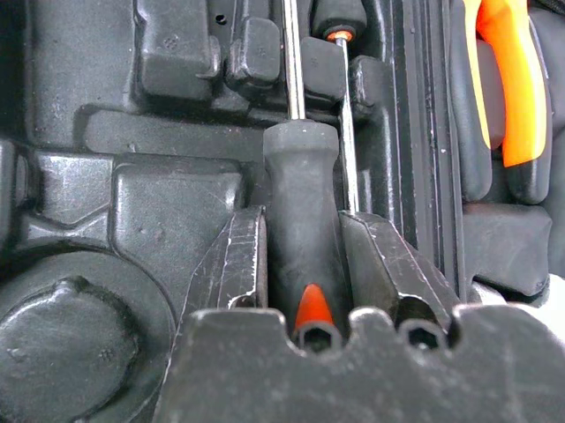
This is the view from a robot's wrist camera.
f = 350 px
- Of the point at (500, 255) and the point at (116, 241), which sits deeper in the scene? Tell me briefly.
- The point at (500, 255) is deeper.
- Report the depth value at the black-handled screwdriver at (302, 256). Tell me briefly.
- It's 0.082 m away.
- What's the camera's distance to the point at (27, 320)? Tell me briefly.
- About 0.079 m.
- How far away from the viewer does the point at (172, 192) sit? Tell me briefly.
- Its depth is about 0.095 m.
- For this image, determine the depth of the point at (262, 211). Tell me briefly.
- Roughly 0.088 m from the viewpoint.
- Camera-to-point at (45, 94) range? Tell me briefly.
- Somewhere near 0.093 m.
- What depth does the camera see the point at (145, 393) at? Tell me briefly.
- Somewhere near 0.085 m.
